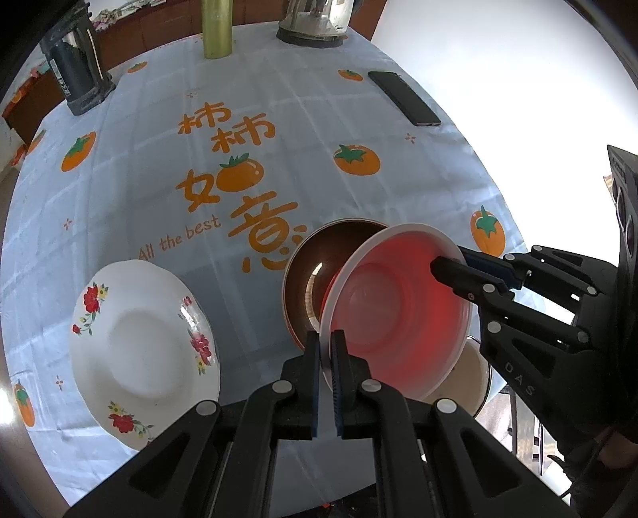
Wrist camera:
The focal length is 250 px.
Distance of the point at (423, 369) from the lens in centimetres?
15.5
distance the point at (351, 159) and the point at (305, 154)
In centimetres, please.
6.0
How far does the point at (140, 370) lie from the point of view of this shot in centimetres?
17.5
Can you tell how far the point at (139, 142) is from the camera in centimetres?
24.1
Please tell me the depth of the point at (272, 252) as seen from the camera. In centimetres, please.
24.1
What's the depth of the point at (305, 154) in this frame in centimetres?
27.6
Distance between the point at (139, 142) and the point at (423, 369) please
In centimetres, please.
43.2
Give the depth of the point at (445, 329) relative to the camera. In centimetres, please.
15.8
